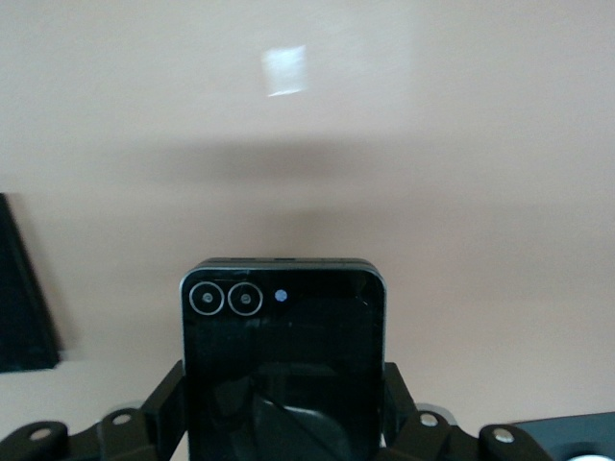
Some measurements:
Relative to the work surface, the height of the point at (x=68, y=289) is 0 cm.
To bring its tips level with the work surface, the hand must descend 16 cm.
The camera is 29 cm above the work surface.
